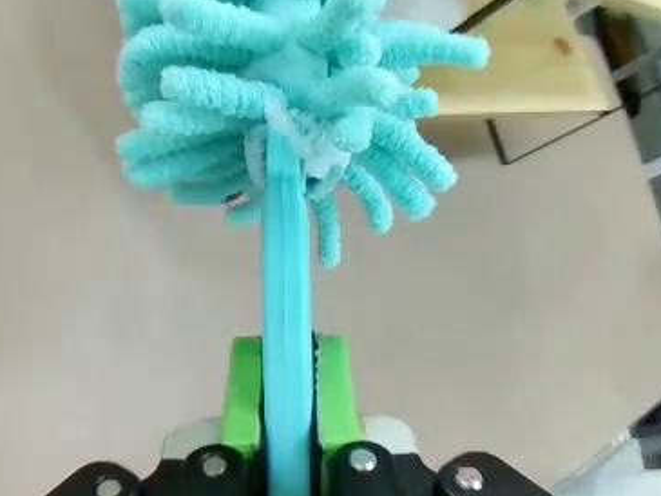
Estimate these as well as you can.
Q: Is pixel (364, 53) more remote from the camera than pixel (323, 286)? Format: JSON
A: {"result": false}
Q: Estimate the true distance between pixel (614, 138) and pixel (468, 176). Give it in inches. Format: JSON
A: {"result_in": 18.4}
Q: Tell me the distance from the camera to pixel (524, 212). Give it in inches. Format: JSON
A: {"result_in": 32.3}
Q: Is pixel (614, 138) or is pixel (49, 294) the farther one from the camera? Format: JSON
A: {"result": "pixel (614, 138)"}
Q: Does pixel (468, 176) sit beyond the 24 in mark from the camera? Format: JSON
A: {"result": true}
Q: Tell me how far into the scene pixel (596, 96) sits, measured from the camera. Give it in inches. Format: JSON
A: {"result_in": 26.4}
Q: In the actual world, pixel (323, 286) is how far from pixel (524, 212) (inches)? Format: JSON
A: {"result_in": 14.0}
